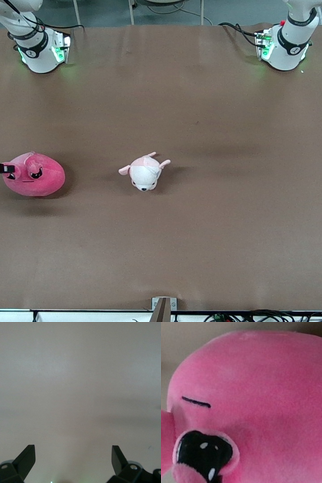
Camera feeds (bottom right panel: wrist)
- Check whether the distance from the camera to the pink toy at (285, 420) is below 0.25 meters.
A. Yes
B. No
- A. Yes
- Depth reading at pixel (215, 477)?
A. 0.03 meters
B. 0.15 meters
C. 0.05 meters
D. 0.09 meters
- B. 0.15 meters
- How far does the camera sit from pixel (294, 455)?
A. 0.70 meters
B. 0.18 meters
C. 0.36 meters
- B. 0.18 meters
